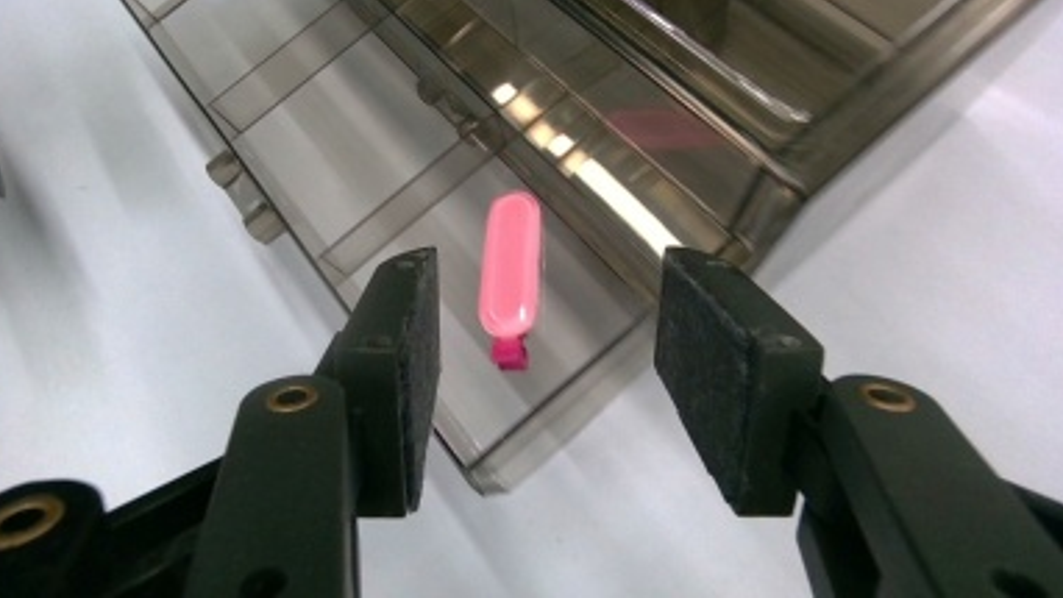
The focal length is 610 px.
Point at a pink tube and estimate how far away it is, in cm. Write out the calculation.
Pixel: (510, 285)
Endpoints: (483, 279), (539, 282)
Size in pixels = sqrt((539 - 483)^2 + (282 - 279)^2) = 56 px
Actual size ≈ 1.5 cm
Distance from the camera = focal length * actual size / size in pixels = 610 * 1.5 / 56 = 16.3 cm
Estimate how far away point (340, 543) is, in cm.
5.0
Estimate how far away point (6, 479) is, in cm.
20.5
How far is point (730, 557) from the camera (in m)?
0.168
